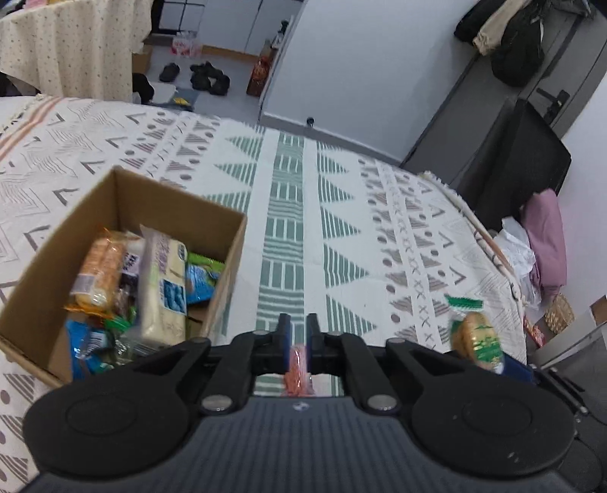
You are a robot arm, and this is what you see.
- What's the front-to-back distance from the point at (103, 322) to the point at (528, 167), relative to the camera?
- about 380 mm
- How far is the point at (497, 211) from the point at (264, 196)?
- about 609 mm
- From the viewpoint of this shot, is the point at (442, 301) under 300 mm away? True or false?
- false
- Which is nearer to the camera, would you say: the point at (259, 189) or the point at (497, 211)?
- the point at (259, 189)
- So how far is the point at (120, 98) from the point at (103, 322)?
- about 816 mm
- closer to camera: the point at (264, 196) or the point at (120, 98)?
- the point at (264, 196)
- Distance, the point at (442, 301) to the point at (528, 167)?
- about 544 mm
